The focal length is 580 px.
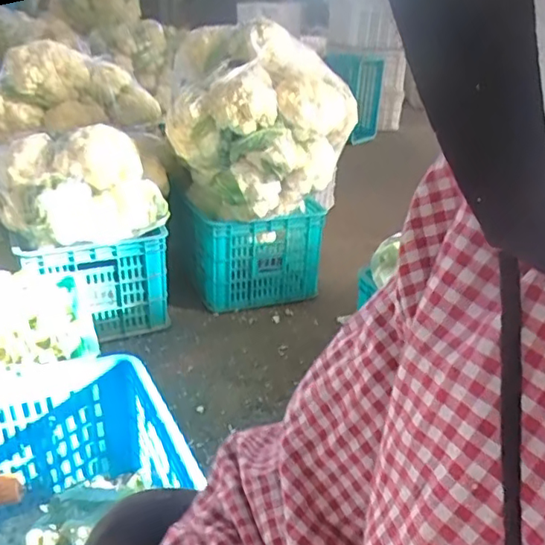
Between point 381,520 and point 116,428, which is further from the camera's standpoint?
point 116,428

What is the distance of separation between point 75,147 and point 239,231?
433 millimetres

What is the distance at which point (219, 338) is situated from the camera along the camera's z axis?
1470 millimetres

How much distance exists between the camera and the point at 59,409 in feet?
2.936

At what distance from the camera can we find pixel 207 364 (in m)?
1.369

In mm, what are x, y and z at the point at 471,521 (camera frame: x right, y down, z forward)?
(60, 75, 172)

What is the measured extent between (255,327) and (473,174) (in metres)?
1.353

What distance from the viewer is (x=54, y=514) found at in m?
0.866

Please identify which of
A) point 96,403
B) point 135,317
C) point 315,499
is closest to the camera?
point 315,499

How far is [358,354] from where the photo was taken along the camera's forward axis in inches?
10.42

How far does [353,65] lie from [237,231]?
1.701m

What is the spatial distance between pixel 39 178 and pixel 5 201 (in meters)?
0.139

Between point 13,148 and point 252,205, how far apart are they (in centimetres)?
52.6

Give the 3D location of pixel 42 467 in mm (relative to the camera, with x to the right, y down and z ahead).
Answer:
(-373, 316, 930)

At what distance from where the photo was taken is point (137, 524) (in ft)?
1.423

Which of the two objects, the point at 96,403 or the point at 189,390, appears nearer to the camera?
the point at 96,403

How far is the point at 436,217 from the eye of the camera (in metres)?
0.228

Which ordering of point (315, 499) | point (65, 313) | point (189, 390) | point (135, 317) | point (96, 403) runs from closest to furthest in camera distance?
point (315, 499)
point (96, 403)
point (65, 313)
point (189, 390)
point (135, 317)

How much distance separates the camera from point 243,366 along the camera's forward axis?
1.317m

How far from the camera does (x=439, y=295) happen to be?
0.200 m

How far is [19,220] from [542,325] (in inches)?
50.16

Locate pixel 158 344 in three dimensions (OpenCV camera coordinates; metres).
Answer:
(-0.282, 0.178, 1.428)

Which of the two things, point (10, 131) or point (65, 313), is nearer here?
point (65, 313)
